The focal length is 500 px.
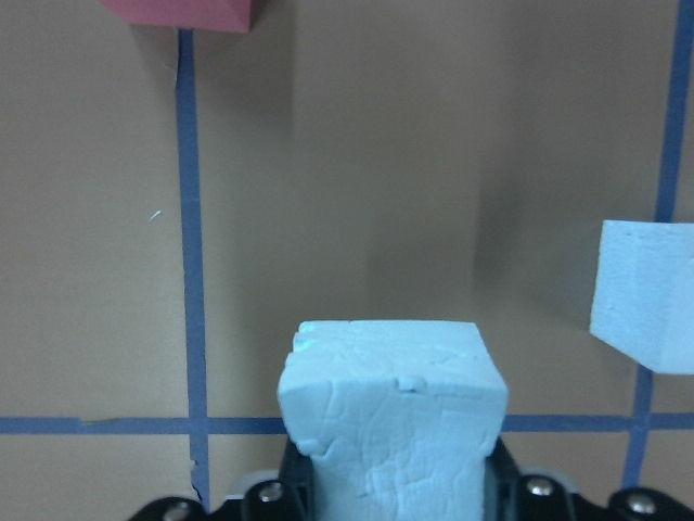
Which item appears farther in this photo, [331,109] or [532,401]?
[532,401]

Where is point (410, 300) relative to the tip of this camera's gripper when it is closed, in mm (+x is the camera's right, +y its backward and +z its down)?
(19, -99, -38)

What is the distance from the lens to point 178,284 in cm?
25.8

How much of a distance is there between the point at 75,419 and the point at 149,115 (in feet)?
0.541

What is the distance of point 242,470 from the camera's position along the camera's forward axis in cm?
27.3

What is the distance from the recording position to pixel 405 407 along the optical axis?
12.6cm

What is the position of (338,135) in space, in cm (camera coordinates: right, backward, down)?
(-0.5, -24.7, -6.3)

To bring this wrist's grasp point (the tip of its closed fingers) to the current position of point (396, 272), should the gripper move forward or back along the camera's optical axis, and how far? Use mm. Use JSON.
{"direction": "forward", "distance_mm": 97}

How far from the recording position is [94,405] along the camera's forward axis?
26.7cm

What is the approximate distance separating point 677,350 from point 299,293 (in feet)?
0.556

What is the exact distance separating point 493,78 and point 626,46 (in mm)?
65

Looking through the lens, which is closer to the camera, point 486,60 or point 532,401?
point 486,60

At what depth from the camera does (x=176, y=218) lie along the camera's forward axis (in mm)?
253

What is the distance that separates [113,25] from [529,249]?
0.231m

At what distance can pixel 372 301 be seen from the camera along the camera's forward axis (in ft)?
0.852

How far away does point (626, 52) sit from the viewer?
24.2 centimetres

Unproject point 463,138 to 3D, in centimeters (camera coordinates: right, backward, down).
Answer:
(5.6, -24.8, -6.1)

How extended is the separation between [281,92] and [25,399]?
0.690ft

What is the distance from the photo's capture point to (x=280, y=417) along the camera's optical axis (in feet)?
0.876

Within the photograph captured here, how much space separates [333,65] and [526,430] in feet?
0.699

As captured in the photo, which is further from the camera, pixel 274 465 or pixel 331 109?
pixel 274 465

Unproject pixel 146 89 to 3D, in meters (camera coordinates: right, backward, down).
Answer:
(-0.098, -0.244, -0.084)

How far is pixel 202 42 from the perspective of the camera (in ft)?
0.788

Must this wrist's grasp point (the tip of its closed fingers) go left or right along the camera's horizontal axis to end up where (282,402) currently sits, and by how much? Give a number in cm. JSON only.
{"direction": "left", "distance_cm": 3.0}

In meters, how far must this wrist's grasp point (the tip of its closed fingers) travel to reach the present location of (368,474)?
0.046
